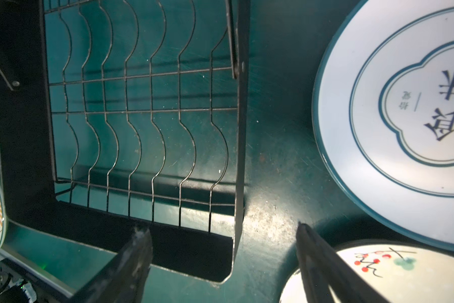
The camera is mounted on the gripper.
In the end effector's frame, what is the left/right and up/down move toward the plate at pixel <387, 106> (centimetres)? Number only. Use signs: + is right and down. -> (+14.5, -4.5)
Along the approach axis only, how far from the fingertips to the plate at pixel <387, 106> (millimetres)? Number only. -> 78
